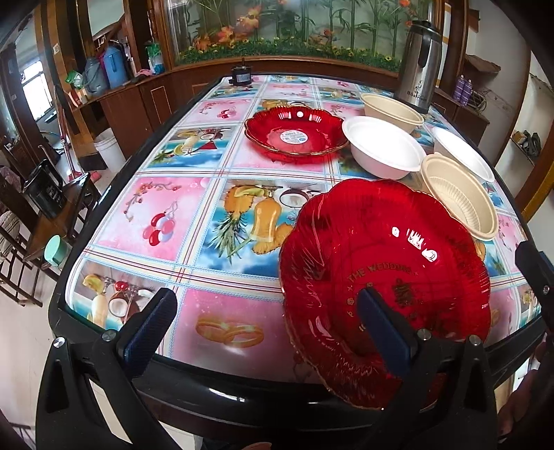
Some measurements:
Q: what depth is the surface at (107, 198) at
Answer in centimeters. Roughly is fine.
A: 26 cm
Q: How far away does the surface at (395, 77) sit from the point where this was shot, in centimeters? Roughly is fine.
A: 94 cm
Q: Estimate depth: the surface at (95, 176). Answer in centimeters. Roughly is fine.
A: 160 cm
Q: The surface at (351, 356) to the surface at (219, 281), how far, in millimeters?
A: 125 mm
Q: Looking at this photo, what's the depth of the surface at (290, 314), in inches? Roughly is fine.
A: 5 in
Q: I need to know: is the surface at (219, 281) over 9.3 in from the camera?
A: No
